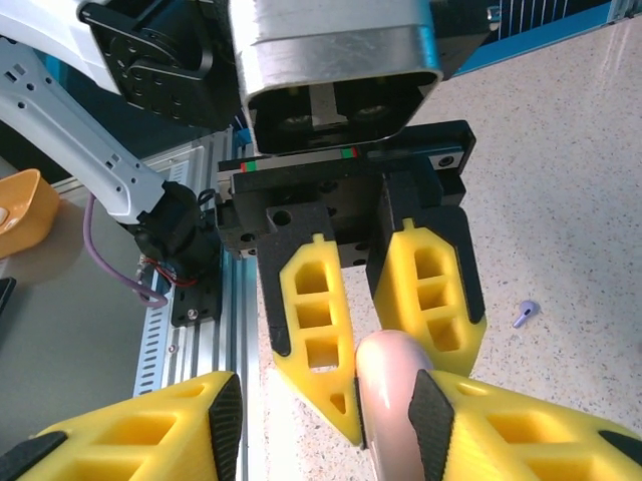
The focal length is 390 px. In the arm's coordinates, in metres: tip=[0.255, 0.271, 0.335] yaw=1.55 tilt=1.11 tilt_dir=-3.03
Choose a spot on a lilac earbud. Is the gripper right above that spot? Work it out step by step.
Lilac earbud: at (529, 308)
Where the gripper would land: (353, 416)
Offset right in the picture: about 0.131 m
Offset up in the picture: about 0.160 m
Picture right, in the arm's axes = (cos(yaw), sin(yaw)) = (cos(1.55), sin(1.55)) = (0.021, 1.000)
Picture up, in the arm's axes = (-sin(yaw), cos(yaw)) = (-1.000, 0.021)
Move = offset right * picture right + offset up * picture up = 0.131 * (0.021, 1.000) + 0.160 * (-1.000, 0.021) = (-0.157, 0.134) m
Target = tip + move = (0.255, 0.271) + (-0.157, 0.134) = (0.098, 0.405) m
Distance to move = sqrt((-0.157)^2 + 0.134^2) = 0.206 m
Lined up (within 0.02 m)? 0.206 >= 0.02, so no
